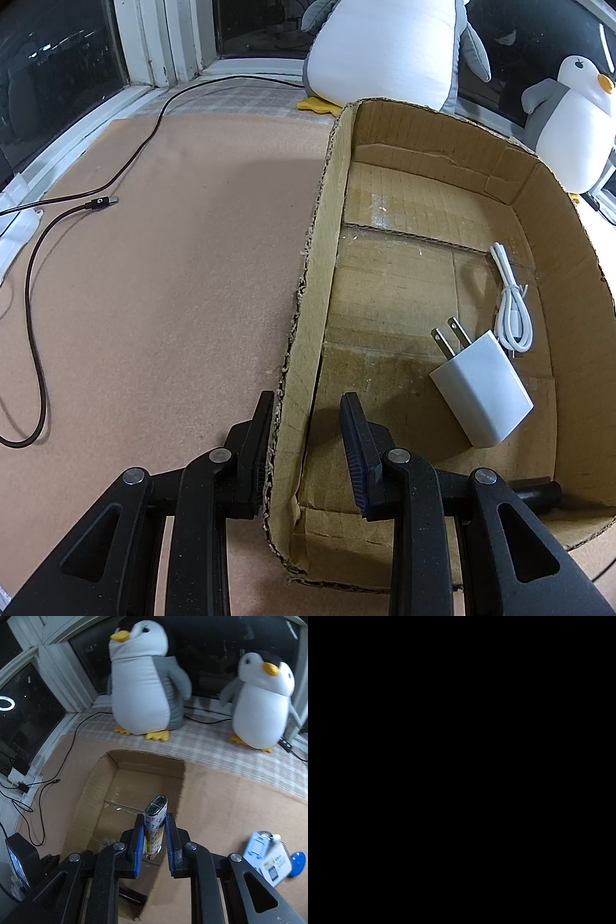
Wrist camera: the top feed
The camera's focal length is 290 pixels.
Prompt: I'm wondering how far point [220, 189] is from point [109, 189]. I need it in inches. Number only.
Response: 4.7

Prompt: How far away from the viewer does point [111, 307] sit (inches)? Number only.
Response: 6.0

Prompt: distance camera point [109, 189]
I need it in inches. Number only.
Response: 8.2

